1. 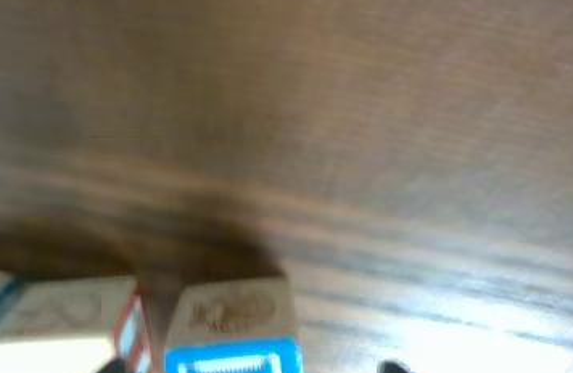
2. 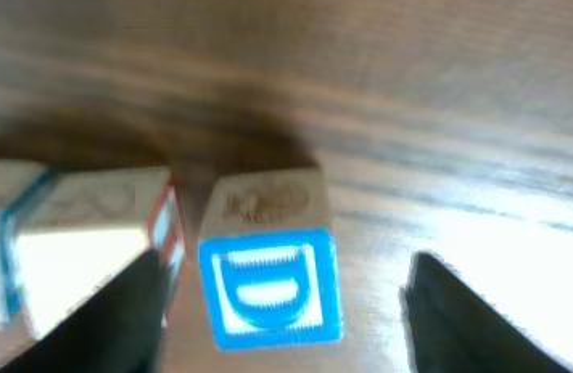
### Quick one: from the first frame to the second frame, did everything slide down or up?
Up.

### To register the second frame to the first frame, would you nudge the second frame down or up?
Down.

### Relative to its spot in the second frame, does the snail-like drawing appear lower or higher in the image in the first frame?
Lower.

